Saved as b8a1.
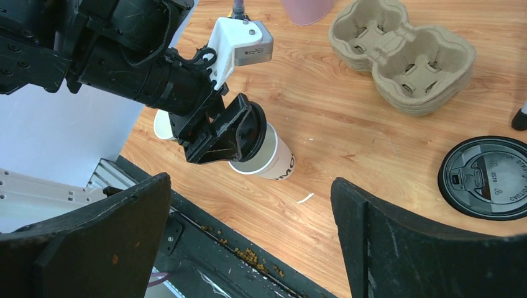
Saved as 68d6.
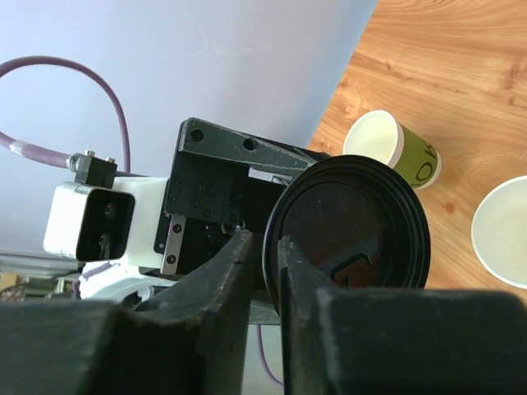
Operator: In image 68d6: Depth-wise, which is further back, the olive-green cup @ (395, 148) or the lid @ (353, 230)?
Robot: olive-green cup
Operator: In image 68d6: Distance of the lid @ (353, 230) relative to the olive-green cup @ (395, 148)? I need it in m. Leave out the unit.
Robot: 0.24
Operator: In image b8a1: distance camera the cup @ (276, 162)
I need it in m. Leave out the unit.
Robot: 0.41
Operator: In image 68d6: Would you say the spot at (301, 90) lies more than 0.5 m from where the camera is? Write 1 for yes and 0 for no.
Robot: 1
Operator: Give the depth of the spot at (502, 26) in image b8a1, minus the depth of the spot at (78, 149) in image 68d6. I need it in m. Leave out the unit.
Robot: -0.26
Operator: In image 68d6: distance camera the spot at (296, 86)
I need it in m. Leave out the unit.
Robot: 0.73
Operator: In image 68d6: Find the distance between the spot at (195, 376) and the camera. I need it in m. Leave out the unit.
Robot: 0.06
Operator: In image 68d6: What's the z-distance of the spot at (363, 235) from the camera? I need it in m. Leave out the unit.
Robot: 0.18
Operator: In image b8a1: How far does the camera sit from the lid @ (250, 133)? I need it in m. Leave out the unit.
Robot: 0.35
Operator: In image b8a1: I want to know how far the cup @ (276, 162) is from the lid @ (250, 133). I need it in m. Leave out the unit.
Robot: 0.08
